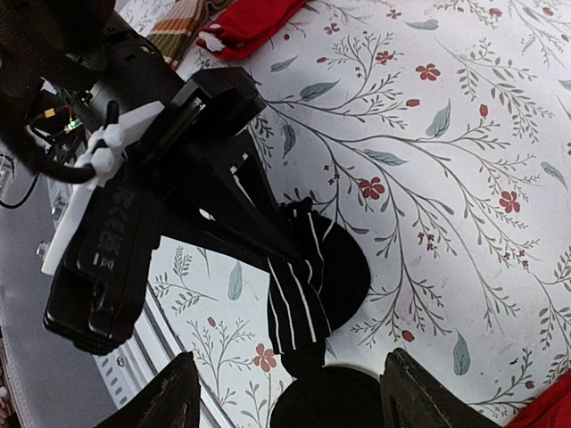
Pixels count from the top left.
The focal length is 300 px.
For this image, determine the depth of pixel (148, 200). I need it in cm. Just the number.
9.1
For this image, determine the depth of pixel (214, 404). I need it in cm. Just the number.
19.3
For this image, determine the depth of pixel (488, 233). I need it in cm. Just the number.
14.9
For this image, determine the depth of pixel (261, 118). I need it in cm. Just the number.
23.0
For this image, determine the depth of pixel (172, 261). I need it in cm. Just the number.
23.6
